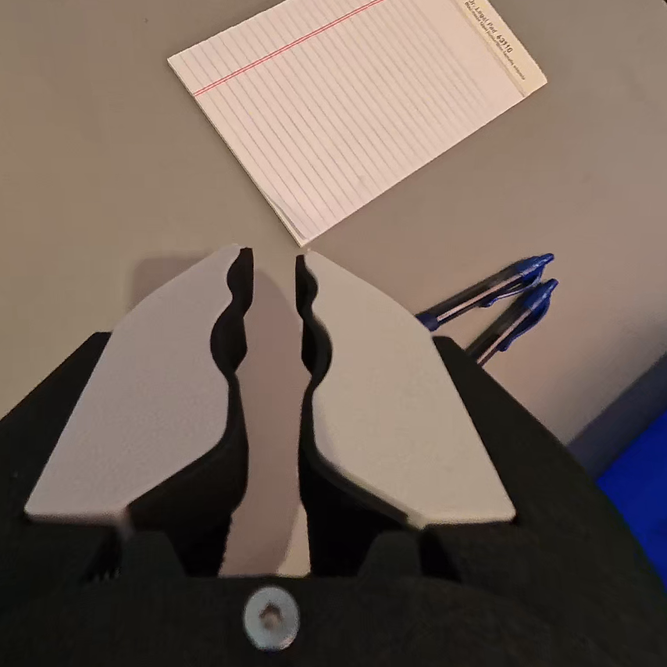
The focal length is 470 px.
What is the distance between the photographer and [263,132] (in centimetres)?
24.8

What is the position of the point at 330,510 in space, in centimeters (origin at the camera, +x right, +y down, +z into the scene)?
(-0.1, 2.7, 7.6)

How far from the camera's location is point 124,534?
0.199 ft

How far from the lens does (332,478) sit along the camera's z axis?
0.070 metres

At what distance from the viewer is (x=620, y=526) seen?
7.0 cm

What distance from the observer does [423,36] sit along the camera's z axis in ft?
0.940

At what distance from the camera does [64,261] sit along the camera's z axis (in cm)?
21.1

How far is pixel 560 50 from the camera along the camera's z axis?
1.049 ft

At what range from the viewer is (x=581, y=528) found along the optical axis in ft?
0.226

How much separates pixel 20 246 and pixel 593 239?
0.326 m

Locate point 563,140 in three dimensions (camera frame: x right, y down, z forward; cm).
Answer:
(14.3, -12.6, 31.1)

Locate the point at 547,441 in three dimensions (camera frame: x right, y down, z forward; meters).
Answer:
(0.032, 0.016, 0.080)

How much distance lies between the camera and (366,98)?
0.886 ft

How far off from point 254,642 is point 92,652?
1.6 cm
